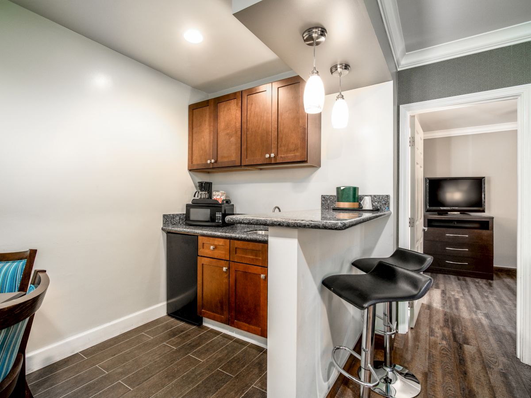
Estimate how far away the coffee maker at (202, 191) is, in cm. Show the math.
Edges: (193, 194), (212, 194)
True size: about 21.8 cm
Size in the image = 212 - 193 = 19 px
Focal length: about 260 px
Depth = focal length * true size / size in the image = 260 * 21.8 / 19 = 298.3 cm
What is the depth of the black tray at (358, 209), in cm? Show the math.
Edges: (331, 209), (379, 210)
True size: about 39.7 cm
Size in the image = sqrt((379 - 331)^2 + (210 - 209)^2) = 48 px
Depth = focal length * true size / size in the image = 260 * 39.7 / 48 = 215.0 cm
